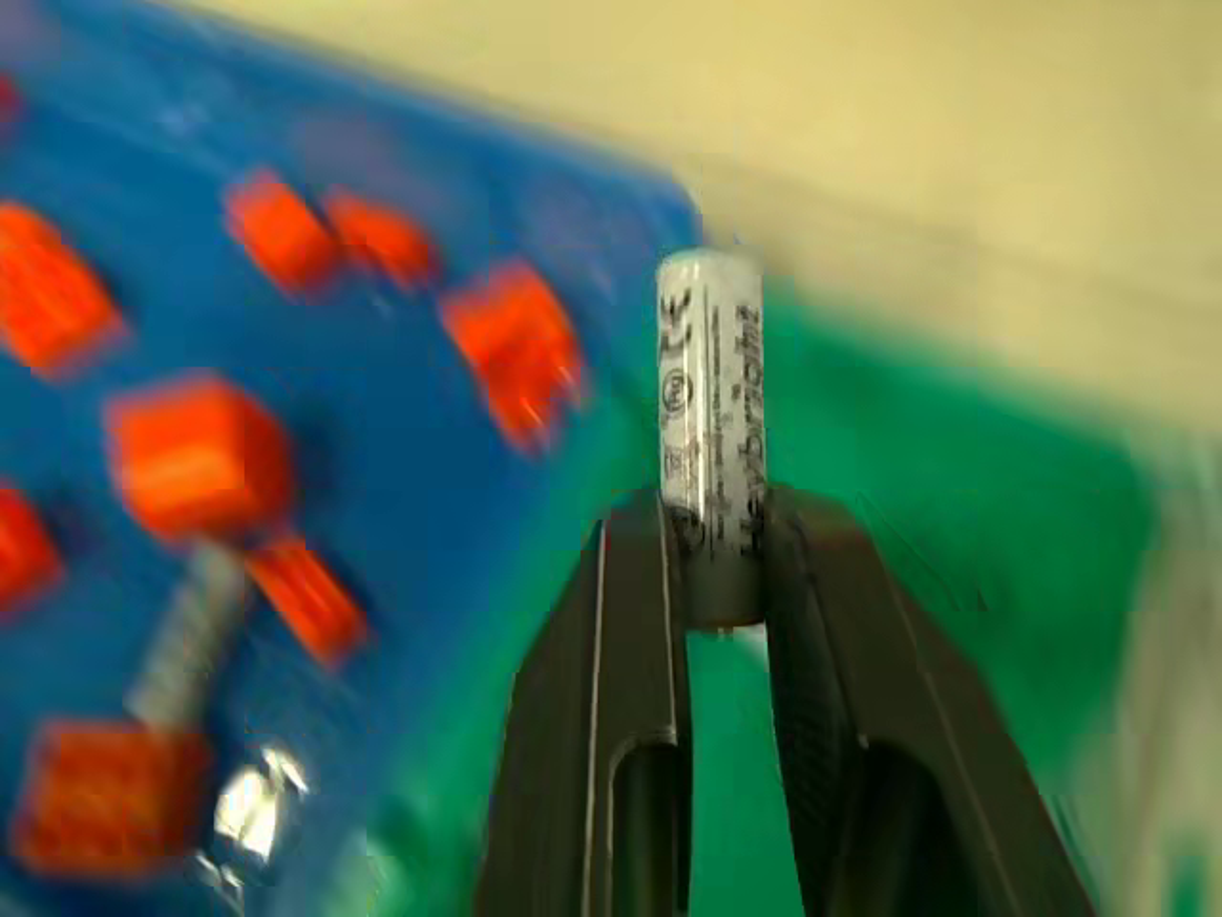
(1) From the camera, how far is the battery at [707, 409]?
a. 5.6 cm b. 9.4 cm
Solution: b
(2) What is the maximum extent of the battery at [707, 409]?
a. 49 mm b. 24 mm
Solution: a
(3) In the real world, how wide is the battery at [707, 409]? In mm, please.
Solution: 13 mm
